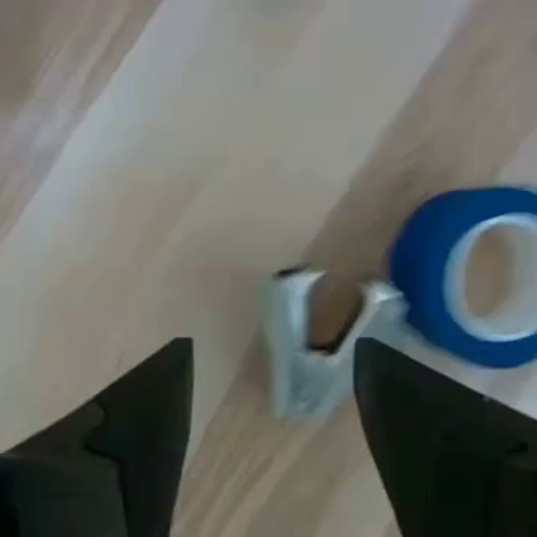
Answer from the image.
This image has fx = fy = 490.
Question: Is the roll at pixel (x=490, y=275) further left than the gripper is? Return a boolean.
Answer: false

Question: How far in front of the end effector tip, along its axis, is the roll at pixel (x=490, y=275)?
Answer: 2.8 in

